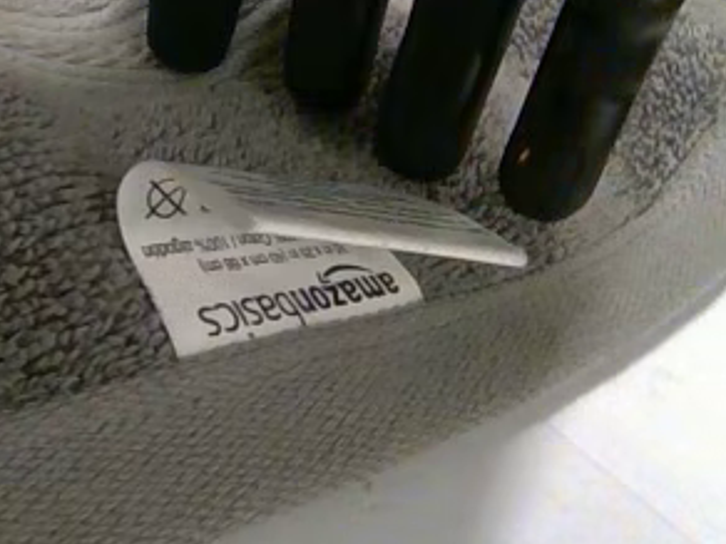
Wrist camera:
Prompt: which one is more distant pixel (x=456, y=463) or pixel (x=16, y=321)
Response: pixel (x=456, y=463)

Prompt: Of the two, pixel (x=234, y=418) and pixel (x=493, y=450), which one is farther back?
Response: pixel (x=493, y=450)

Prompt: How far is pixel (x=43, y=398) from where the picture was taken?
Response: approx. 101 mm

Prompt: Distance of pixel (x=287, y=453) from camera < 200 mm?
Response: yes

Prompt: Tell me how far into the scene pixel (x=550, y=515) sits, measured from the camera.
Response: approx. 129 mm

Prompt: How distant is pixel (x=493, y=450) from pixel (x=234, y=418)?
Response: approx. 39 mm

